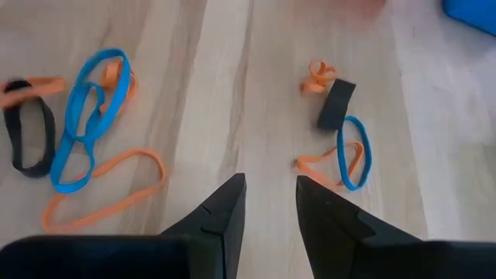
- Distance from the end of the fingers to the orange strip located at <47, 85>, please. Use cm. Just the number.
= 15.2
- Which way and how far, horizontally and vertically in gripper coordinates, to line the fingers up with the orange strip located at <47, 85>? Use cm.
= 13.5 left and 3.3 up
